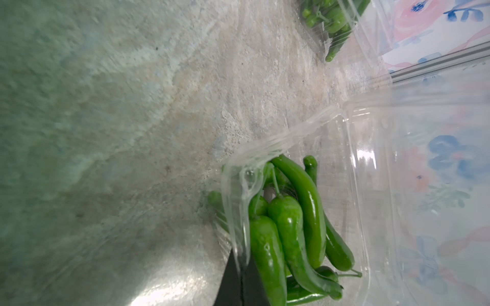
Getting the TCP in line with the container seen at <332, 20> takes 10.8 centimetres right and 13.0 centimetres up.
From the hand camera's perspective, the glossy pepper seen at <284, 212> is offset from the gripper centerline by 1.2 centimetres up.
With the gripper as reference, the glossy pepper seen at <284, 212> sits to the right.
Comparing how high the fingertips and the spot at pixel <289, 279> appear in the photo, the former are higher.
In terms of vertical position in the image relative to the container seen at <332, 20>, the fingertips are further down.
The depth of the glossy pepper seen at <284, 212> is 10.4 centimetres.
